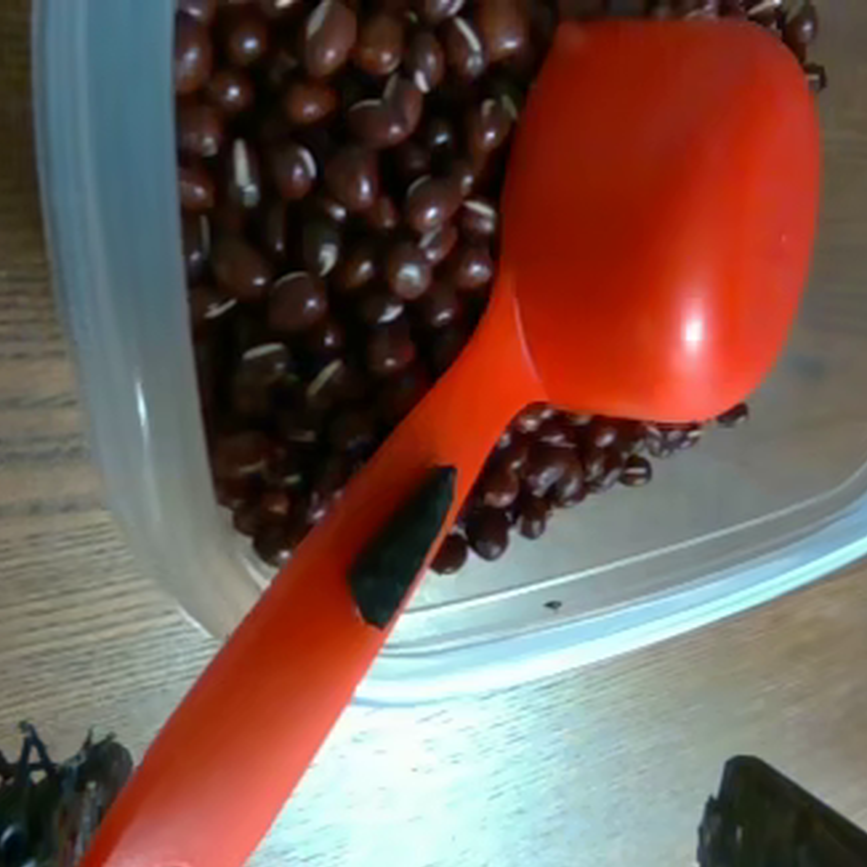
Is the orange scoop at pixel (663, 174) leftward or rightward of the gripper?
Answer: Right.
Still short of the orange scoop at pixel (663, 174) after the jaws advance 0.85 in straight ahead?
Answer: Yep.
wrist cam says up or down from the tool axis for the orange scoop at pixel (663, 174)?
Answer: Up.
